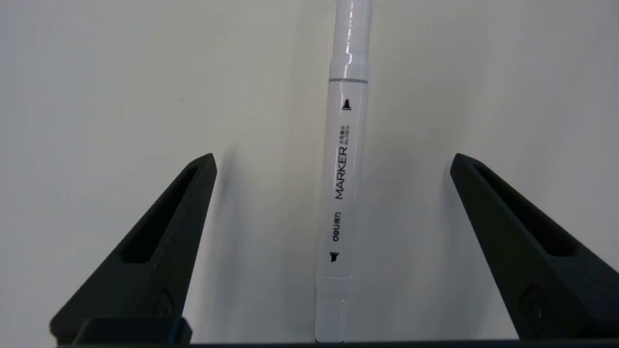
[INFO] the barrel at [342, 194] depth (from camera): 127mm.
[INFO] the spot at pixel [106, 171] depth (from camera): 150mm.
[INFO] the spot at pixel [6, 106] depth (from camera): 149mm.
